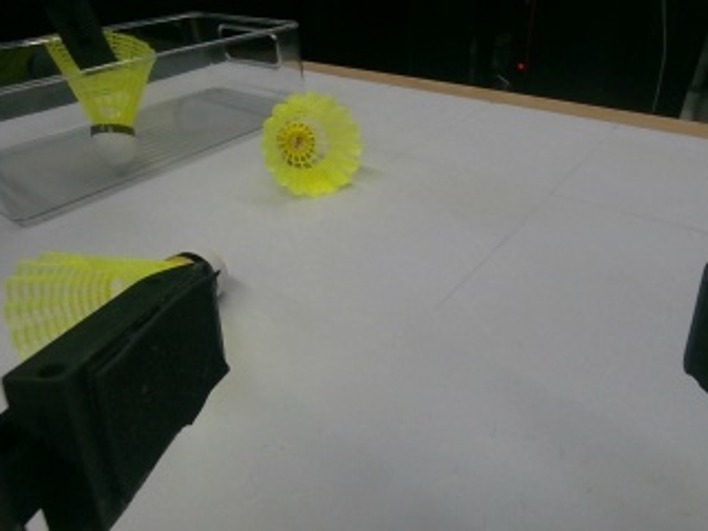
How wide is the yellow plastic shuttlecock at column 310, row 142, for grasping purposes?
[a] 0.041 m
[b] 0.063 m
b

